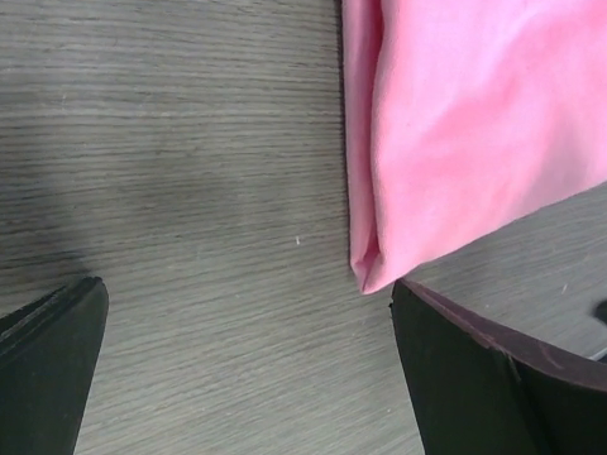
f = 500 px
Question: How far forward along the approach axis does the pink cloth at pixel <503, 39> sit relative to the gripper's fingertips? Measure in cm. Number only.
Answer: 9.9

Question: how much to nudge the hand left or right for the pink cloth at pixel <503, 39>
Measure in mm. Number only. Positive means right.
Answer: 101

